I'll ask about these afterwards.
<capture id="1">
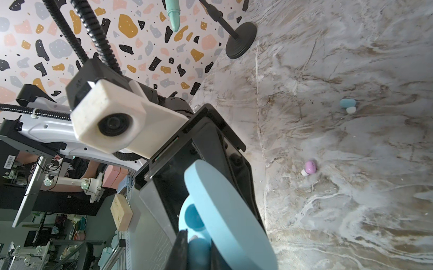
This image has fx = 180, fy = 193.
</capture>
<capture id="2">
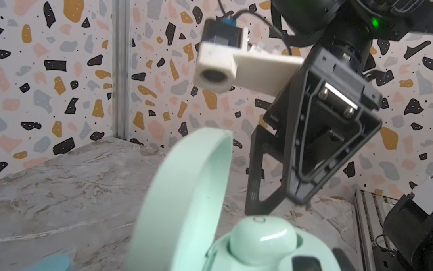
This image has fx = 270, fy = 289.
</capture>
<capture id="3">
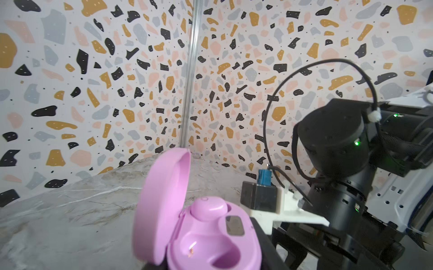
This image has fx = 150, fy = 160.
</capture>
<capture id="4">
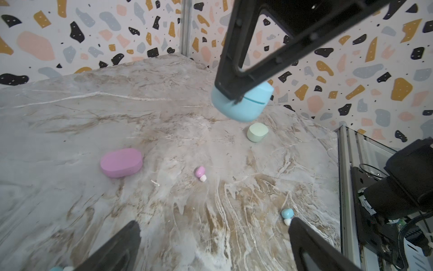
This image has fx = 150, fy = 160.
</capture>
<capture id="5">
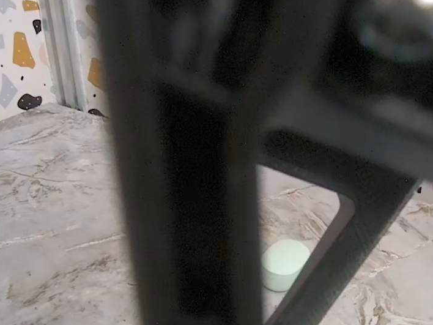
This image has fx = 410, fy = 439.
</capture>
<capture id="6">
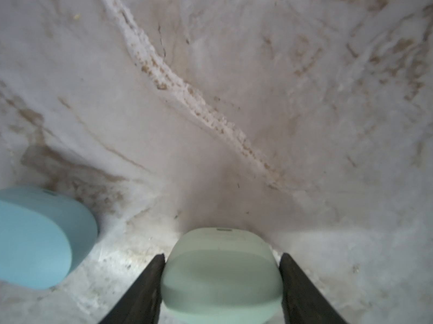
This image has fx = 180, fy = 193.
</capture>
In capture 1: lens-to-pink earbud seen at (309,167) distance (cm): 32.6
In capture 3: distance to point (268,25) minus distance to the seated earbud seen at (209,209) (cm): 56.7
